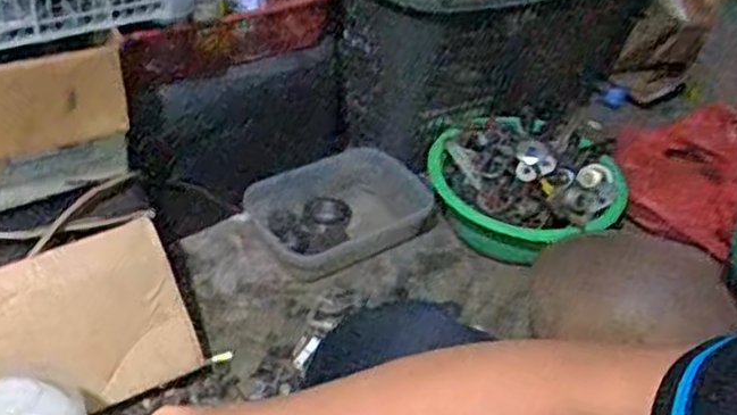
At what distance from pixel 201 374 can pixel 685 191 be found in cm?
73.0

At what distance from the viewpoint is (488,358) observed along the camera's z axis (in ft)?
1.31

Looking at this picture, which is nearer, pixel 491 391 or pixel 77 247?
pixel 491 391

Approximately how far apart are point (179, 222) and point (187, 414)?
0.78 metres

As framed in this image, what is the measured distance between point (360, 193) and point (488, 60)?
26.7 cm

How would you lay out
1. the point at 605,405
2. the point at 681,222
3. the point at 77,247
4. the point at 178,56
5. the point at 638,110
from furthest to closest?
the point at 638,110 → the point at 681,222 → the point at 178,56 → the point at 77,247 → the point at 605,405

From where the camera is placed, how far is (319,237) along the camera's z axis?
3.644 ft

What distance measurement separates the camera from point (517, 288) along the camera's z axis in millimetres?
1086

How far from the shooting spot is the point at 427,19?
106.4 centimetres

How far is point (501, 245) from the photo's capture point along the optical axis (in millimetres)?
1082

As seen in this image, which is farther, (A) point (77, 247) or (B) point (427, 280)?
(B) point (427, 280)

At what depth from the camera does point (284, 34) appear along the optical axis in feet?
3.69

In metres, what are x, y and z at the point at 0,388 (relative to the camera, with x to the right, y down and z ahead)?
(-0.360, 0.176, 0.784)

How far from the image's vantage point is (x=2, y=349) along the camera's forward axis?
2.740 ft

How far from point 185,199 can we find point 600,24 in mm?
642

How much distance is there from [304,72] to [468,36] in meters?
0.24

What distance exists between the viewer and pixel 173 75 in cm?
104.9

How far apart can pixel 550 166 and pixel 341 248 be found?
0.30 m

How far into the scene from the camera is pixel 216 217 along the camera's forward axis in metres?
1.12

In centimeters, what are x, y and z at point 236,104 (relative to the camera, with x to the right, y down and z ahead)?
(-18.2, -14.3, 111.8)

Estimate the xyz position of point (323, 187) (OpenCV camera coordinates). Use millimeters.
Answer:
(-65, -29, 1167)

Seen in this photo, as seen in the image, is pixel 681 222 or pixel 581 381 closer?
pixel 581 381

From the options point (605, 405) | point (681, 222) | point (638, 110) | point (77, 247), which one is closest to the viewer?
point (605, 405)
